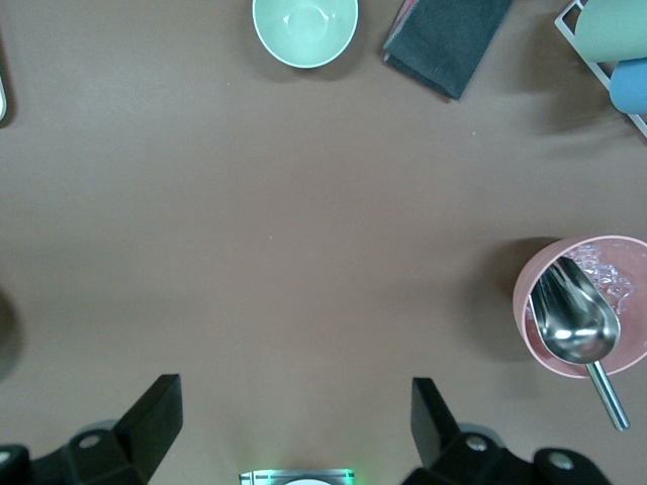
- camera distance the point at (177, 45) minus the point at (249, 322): -3.8 inches
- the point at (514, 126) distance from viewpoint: 20.8 inches
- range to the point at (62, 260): 22.3 inches
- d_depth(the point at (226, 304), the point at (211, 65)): 3.2 inches
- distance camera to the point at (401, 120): 20.7 inches
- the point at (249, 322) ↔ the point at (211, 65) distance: 14.4 inches
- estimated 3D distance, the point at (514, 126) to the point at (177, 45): 18.0 inches
